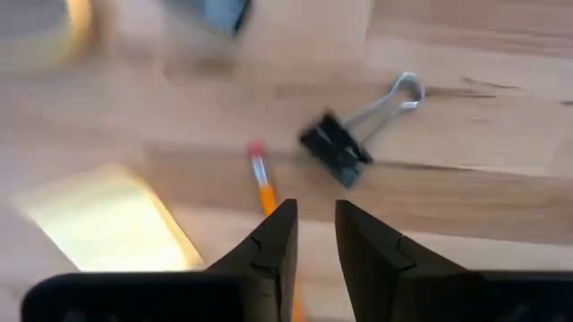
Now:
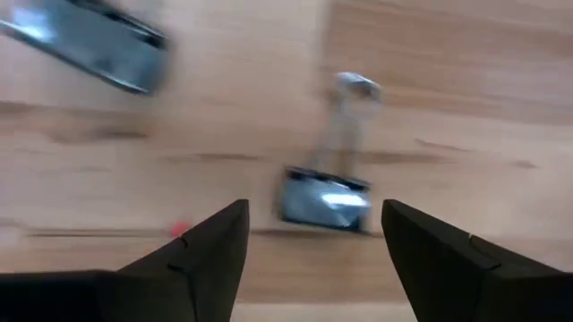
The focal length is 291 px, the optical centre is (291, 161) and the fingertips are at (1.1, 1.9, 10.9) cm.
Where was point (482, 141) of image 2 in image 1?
[531, 80]
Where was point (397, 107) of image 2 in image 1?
[445, 48]
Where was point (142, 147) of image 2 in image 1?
[229, 82]
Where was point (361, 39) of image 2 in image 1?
out of view
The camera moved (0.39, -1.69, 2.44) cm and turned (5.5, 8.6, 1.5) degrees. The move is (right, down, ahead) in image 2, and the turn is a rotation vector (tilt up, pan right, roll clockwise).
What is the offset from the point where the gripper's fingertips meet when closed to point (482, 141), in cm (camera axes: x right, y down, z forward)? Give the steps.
Same point in image 1: (531, 80)
Lens distortion: small
With the camera's turn undone = (531, 80) rotated by (-5.5, -8.6, -1.5) degrees = (460, 111)
Parallax in y = 111 − 141 = -30 px
Pixels from centre = 111 − 161 = -50 px
Depth = (focal length × move down − pixels from centre × move ahead) / parallax = (291 × (-1.69) − (-50) × 2.44) / (-30) = (-491.79 − (-122)) / (-30) = -369.79 / (-30) = 12.3 cm
Right of the camera = (x − centre x) × depth / focal length = (482 − 291) × 12.3 / 291 = 8.1 cm
Down from the camera = (y − centre y) × depth / focal length = (141 − 161) × 12.3 / 291 = -0.8 cm
Offset = (right, down, depth) − fingertips = (8.1, -0.8, 12.3) − (1.1, 1.9, 10.9) = (7.0, -2.7, 1.4) cm
Would closing now pinch that exact spot? no
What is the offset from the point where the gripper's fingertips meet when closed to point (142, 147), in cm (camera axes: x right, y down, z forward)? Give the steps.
Same point in image 1: (229, 82)
Lens distortion: small
With the camera's turn undone = (229, 82) rotated by (-5.5, -8.6, -1.5) degrees = (182, 111)
Parallax in x = 182 − 142 = 40 px
Pixels from centre = 182 − 291 = -109 px
Depth = (focal length × move right − pixels from centre × move ahead) / parallax = (291 × 0.39 − (-109) × 2.44) / 40 = (113.49 − (-265.96)) / 40 = 379.45 / 40 = 9.5 cm
Right of the camera = (x − centre x) × depth / focal length = (142 − 291) × 9.5 / 291 = -4.9 cm
Down from the camera = (y − centre y) × depth / focal length = (147 − 161) × 9.5 / 291 = -0.5 cm
Offset = (right, down, depth) − fingertips = (-4.9, -0.5, 9.5) − (1.1, 1.9, 10.9) = (-6.0, -2.4, -1.4) cm
Would closing now pinch that exact spot? no
